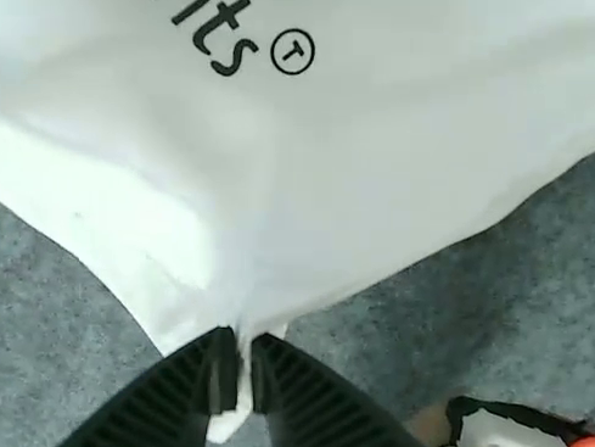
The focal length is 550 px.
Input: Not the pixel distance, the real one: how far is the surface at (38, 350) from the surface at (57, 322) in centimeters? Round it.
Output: 2 centimeters
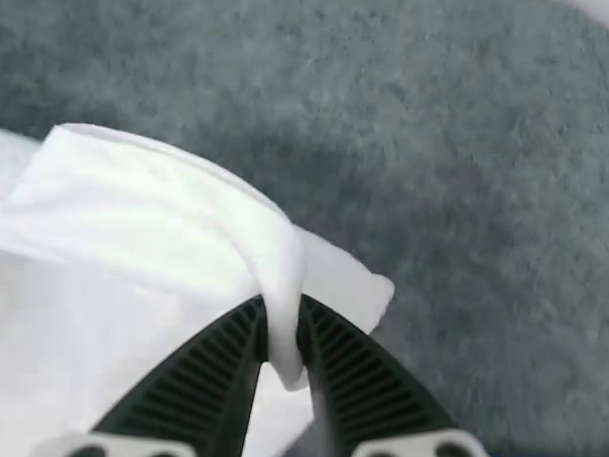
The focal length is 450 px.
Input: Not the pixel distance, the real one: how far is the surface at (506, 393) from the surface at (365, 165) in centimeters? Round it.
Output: 14 centimeters
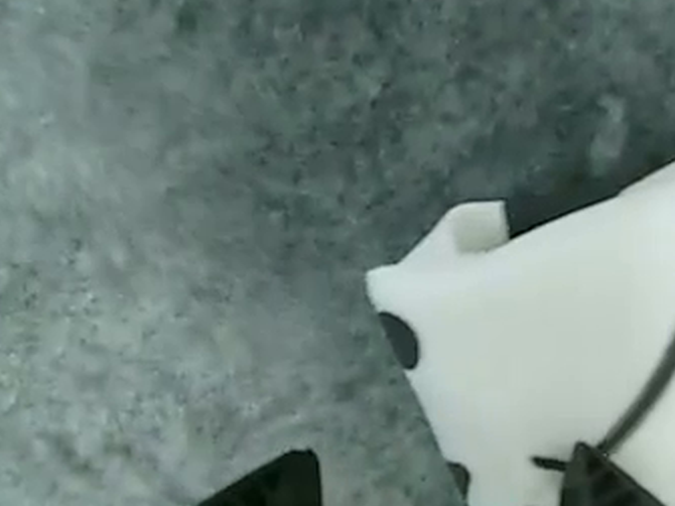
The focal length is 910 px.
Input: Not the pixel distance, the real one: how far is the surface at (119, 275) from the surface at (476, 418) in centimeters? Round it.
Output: 7 centimeters
